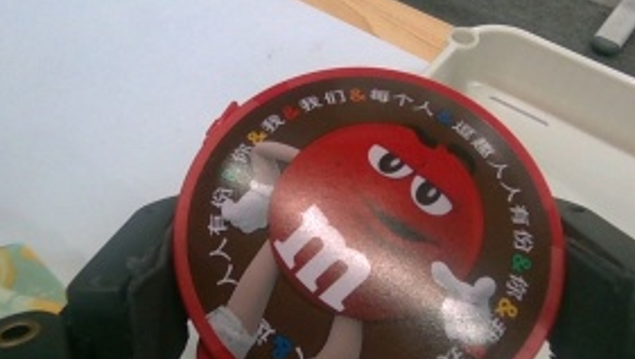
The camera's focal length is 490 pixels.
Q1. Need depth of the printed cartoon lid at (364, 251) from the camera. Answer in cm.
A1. 8.0 centimeters

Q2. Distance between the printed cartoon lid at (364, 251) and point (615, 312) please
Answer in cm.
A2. 3.8 centimeters

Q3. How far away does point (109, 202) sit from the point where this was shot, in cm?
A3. 25.3 centimeters

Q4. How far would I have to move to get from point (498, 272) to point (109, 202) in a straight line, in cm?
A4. 22.1 centimeters

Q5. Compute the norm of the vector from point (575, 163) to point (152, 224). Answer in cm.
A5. 23.6 centimeters

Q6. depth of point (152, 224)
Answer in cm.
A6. 8.4 centimeters

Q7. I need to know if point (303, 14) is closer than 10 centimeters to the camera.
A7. no

